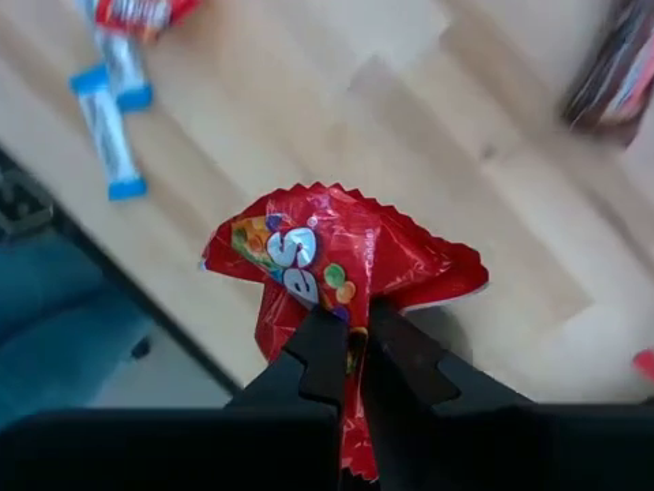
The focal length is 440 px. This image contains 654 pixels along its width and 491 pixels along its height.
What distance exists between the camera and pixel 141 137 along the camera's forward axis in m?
0.334

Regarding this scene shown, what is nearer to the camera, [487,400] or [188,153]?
[487,400]

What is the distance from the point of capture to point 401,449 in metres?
0.073

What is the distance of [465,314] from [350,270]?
25.0 cm

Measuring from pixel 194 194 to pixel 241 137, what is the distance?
6.2cm

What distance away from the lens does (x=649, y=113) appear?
0.248 m

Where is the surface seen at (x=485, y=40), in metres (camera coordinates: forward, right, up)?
(0.255, 0.091, 0.118)

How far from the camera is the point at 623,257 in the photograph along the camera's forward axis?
28.0cm

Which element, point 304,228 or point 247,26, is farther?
point 247,26

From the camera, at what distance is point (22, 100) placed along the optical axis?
34.8cm

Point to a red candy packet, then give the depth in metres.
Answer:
(341, 266), 0.094 metres

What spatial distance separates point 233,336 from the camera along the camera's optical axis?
0.383m

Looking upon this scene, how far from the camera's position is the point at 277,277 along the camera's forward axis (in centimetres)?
10.3

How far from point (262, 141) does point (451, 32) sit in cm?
13.9

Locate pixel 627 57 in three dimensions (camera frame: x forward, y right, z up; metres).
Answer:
(0.223, 0.151, 0.094)

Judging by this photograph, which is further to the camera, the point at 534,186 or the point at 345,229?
the point at 534,186

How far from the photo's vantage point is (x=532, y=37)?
24.9 cm

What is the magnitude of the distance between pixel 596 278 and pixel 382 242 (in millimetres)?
252
